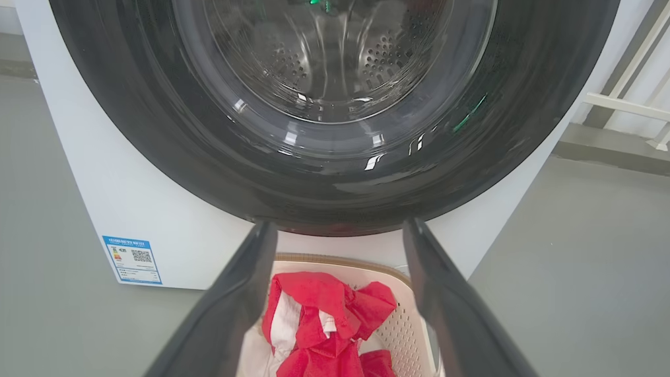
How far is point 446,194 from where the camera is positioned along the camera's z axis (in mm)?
391

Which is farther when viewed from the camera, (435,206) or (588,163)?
(588,163)

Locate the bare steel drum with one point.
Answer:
[379, 57]

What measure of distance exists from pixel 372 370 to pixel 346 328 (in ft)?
0.470

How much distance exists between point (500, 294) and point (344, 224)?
1.541ft

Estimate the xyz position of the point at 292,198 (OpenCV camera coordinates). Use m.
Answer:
(-0.053, 0.013, 0.407)

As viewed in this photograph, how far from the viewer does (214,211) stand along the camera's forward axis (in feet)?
1.436

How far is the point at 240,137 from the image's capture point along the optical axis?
1.266ft

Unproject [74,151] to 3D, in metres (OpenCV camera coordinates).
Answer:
(-0.307, -0.044, 0.374)

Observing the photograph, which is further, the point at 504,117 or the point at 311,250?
the point at 311,250

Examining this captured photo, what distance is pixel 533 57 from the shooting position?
1.048 feet

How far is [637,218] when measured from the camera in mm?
1076

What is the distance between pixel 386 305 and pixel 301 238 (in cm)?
16.1

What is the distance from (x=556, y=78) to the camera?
12.17 inches

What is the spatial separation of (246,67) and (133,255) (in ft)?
1.089

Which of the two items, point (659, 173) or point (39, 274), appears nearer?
point (39, 274)

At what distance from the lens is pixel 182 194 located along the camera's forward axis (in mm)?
419

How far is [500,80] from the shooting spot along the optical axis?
34.8 centimetres
